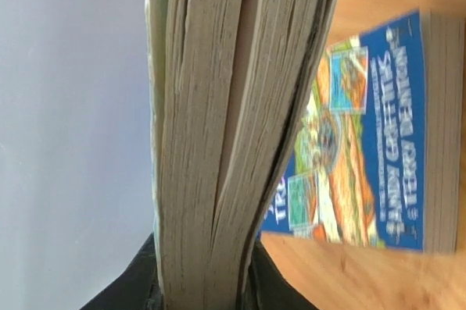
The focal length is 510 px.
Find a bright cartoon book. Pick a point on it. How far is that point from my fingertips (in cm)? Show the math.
Where the fingertips would meet: at (209, 246), depth ~ 14.9 cm
Bright cartoon book: at (366, 192), depth ~ 30.8 cm
Forward = object depth - fingertip depth = 30.8 - 14.9 = 15.9 cm
Right of the fingertips ~ 9.5 cm
Down from the fingertips ~ -1.4 cm
Total distance = sqrt(forward**2 + right**2 + down**2) = sqrt(15.9**2 + 9.5**2 + (-1.4)**2) = 18.6 cm
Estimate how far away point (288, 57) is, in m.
0.083
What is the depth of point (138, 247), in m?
0.787
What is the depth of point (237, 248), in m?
0.094
